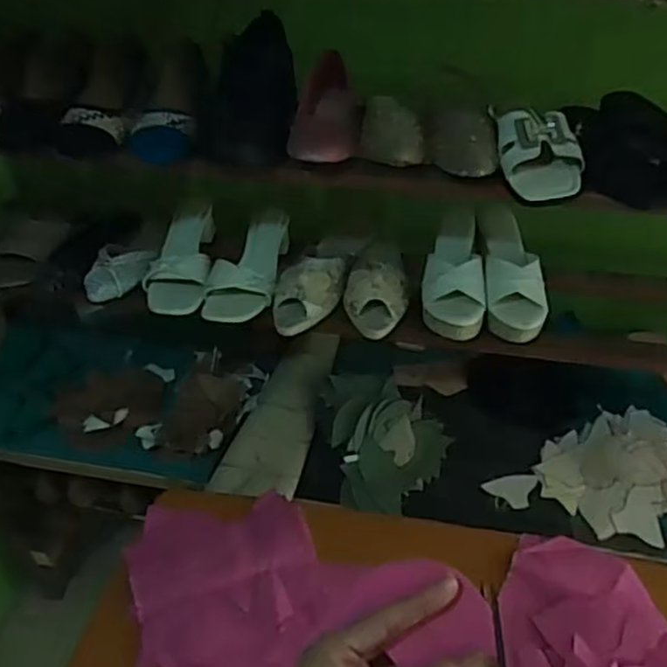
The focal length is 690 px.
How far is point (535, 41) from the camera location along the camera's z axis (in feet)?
3.450

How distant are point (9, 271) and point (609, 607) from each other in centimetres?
94.6

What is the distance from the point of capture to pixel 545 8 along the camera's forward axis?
102.5 cm

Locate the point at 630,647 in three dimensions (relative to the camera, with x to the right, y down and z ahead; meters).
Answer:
(0.320, 0.338, 0.746)

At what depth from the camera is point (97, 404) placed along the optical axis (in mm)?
1119

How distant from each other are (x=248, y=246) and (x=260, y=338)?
0.235 metres

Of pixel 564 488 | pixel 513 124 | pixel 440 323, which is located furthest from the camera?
pixel 564 488

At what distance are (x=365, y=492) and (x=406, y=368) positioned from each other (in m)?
0.266

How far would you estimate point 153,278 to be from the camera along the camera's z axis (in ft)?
3.219

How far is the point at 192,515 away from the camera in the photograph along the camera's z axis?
86.9 cm

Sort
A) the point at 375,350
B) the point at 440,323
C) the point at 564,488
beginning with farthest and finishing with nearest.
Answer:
1. the point at 375,350
2. the point at 564,488
3. the point at 440,323

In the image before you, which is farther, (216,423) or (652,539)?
(216,423)

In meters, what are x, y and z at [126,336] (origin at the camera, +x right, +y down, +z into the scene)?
(-0.367, 0.006, 1.230)

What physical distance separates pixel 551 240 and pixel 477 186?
0.543m

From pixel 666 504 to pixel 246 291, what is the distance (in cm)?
65.5

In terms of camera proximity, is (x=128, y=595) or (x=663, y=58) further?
(x=663, y=58)

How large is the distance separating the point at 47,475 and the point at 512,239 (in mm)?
900

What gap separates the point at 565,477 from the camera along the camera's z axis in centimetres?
102.6

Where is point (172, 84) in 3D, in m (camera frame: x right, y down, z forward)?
(-0.198, -0.307, 0.853)

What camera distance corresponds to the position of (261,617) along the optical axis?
79.6cm

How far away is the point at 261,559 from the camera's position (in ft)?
2.729

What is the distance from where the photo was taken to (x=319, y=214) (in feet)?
4.013
